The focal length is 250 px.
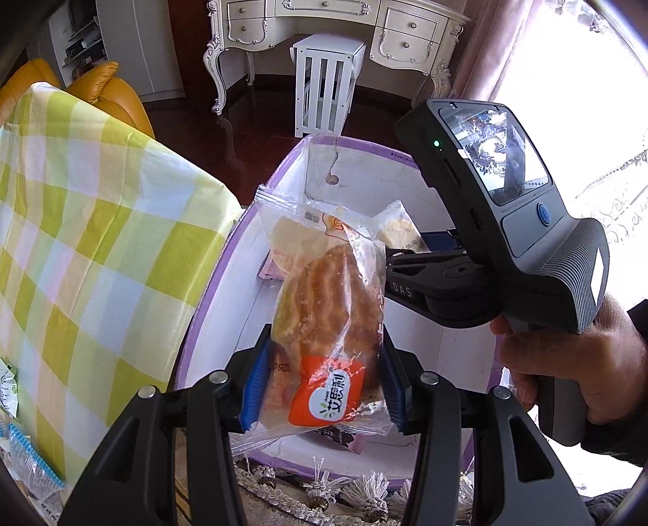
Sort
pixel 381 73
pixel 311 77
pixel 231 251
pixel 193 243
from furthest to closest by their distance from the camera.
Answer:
pixel 381 73 > pixel 311 77 > pixel 231 251 > pixel 193 243

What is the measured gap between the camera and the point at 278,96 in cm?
131.5

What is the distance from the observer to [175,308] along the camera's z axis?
0.14 m

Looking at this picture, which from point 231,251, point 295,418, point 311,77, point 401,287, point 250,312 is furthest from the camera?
point 311,77

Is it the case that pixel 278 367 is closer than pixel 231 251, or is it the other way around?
pixel 278 367

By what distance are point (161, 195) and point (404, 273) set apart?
199 mm

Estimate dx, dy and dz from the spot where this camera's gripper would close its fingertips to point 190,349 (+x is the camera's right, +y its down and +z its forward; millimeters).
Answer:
(-99, 25, 28)

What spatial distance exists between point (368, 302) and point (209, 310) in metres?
0.14

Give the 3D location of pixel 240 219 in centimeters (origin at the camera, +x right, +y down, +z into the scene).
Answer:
(-7.0, -4.1, 19.6)

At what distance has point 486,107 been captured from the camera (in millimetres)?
88

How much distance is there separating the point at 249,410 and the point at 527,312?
10.2 cm

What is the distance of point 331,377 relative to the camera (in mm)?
81

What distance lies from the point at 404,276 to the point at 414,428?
0.08m

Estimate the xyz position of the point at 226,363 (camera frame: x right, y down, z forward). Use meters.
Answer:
(-0.107, 0.102, 0.242)

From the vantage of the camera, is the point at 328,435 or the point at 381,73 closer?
the point at 328,435

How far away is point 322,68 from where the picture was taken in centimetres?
74.4

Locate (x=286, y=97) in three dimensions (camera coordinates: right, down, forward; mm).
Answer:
(-249, -1094, 1306)

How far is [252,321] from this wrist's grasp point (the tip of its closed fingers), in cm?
17.4

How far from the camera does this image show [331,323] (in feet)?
0.31

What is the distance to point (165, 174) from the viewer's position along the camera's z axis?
6.54 inches

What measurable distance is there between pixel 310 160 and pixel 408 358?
0.27m

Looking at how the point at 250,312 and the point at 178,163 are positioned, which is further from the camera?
the point at 250,312

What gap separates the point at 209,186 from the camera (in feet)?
0.59

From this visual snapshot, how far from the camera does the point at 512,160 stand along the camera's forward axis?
0.264 feet

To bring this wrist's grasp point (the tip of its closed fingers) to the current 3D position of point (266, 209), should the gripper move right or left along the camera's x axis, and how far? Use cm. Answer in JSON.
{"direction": "left", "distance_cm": 3.1}

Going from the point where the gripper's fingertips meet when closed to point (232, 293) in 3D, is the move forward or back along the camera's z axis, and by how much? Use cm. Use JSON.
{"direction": "forward", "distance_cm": 8.8}

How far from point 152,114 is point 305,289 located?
2.00 m
